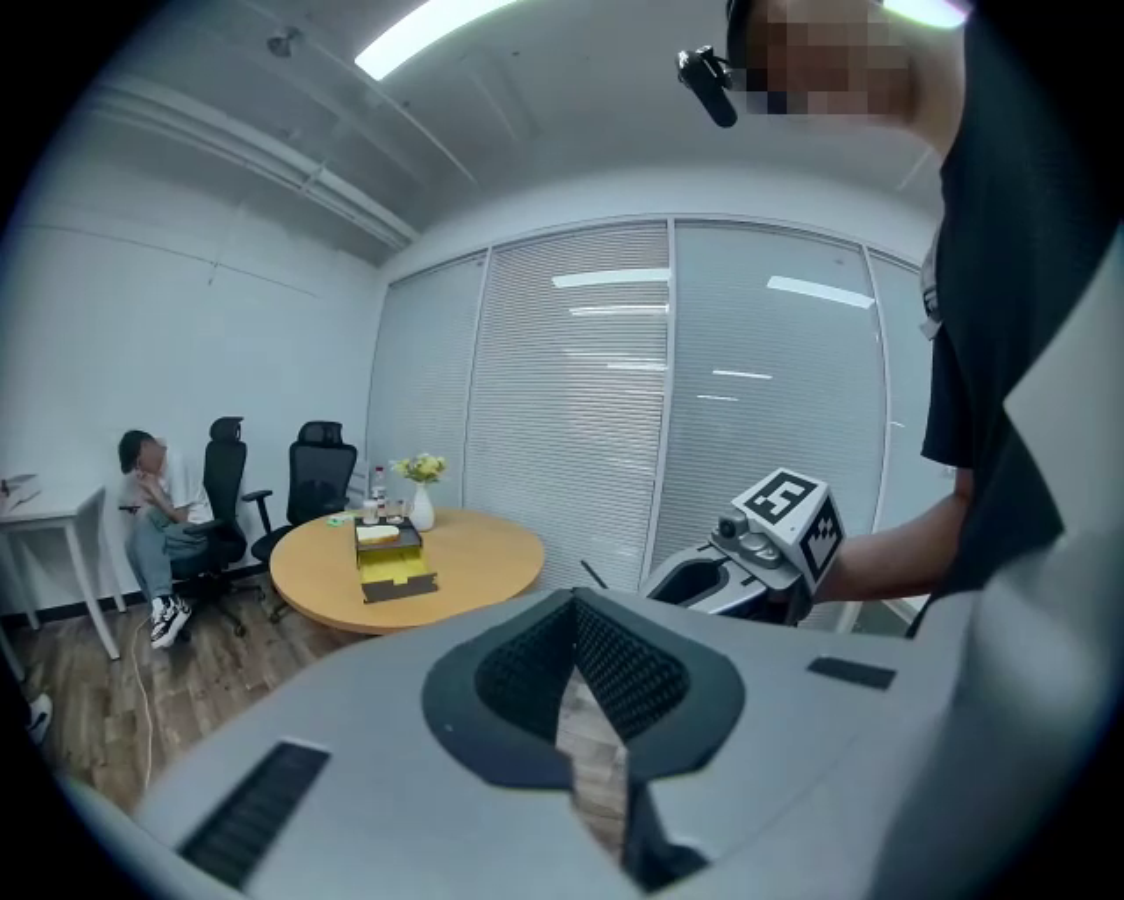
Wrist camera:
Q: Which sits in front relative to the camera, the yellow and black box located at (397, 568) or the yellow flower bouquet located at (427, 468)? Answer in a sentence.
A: Measured from the camera, the closer of the yellow and black box located at (397, 568) and the yellow flower bouquet located at (427, 468) is the yellow and black box.
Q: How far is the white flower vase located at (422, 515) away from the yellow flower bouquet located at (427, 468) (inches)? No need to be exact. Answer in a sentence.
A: From the white flower vase located at (422, 515) to the yellow flower bouquet located at (427, 468) it is 8 in.
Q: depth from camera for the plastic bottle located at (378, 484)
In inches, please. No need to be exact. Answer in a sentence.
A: The camera sees the plastic bottle located at (378, 484) at a depth of 43 in.
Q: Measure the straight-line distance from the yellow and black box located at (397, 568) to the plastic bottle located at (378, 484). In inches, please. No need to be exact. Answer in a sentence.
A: The distance from the yellow and black box located at (397, 568) to the plastic bottle located at (378, 484) is 24 in.
